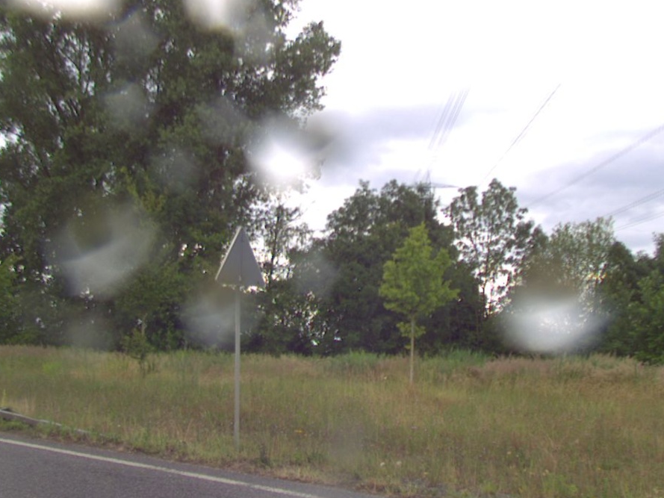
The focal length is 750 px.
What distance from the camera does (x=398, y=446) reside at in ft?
36.6

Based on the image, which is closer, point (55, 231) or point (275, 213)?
point (55, 231)

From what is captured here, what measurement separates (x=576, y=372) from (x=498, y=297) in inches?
643

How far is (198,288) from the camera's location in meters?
42.1

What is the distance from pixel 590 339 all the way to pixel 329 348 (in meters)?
12.8

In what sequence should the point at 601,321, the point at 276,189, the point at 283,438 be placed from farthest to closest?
the point at 276,189 → the point at 601,321 → the point at 283,438

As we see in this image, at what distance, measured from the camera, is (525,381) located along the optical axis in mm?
23170

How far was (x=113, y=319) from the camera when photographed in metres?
48.0

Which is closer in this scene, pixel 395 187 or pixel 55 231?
pixel 395 187

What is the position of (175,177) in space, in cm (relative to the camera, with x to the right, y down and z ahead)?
(-936, -415, 4450)

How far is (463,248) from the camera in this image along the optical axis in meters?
39.4

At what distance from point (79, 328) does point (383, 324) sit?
21.1 meters

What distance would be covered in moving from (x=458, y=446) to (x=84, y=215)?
4655 cm

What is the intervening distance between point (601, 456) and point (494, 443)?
1.49 metres

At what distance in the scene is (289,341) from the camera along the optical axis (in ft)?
134

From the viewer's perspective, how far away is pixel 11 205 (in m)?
54.7

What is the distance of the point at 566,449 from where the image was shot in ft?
36.7

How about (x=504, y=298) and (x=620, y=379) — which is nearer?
(x=620, y=379)

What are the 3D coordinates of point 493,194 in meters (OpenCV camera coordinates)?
(8.27, -2.68, 39.55)

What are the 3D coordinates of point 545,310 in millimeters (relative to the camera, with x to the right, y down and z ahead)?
(11079, 3149, 39695)

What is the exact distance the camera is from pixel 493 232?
38.5 metres

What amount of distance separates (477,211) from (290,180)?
50.3ft

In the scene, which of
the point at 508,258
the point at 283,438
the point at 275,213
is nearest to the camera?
the point at 283,438
